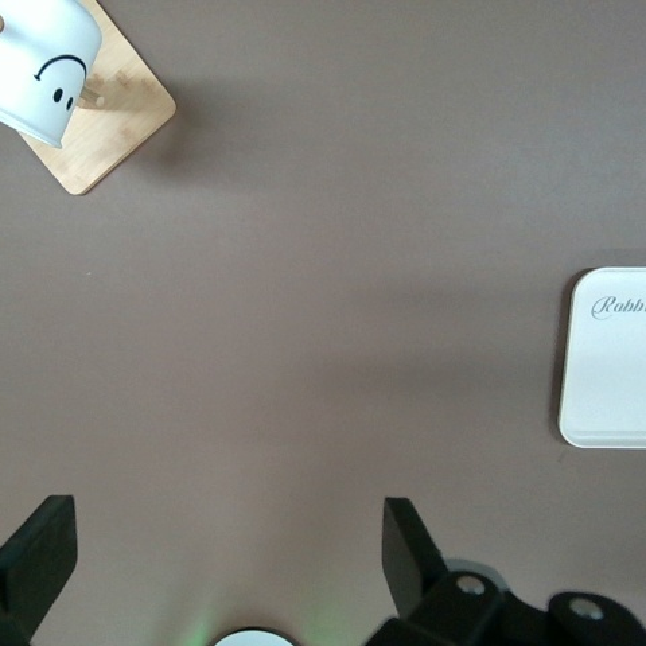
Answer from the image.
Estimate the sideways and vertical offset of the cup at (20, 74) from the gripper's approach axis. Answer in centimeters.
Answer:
The gripper should go 13.9 cm to the left and 20.4 cm up.
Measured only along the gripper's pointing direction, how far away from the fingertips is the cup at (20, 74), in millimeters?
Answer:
172 mm.
